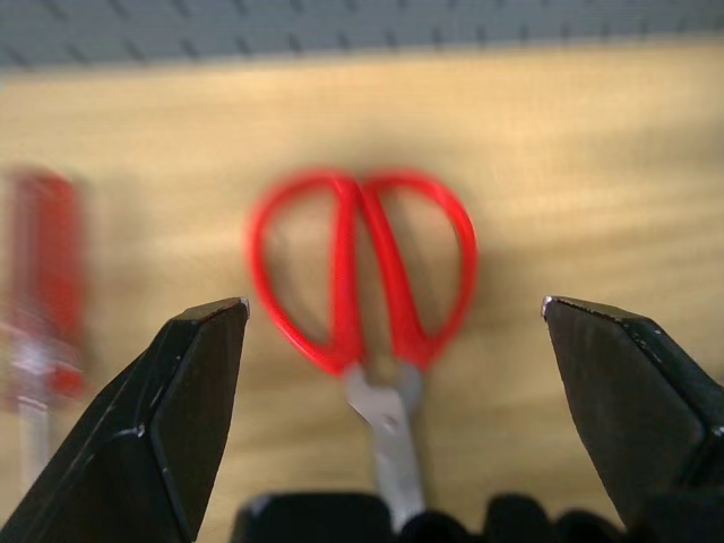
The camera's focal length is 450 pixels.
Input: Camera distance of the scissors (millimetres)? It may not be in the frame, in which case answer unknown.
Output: 166 mm
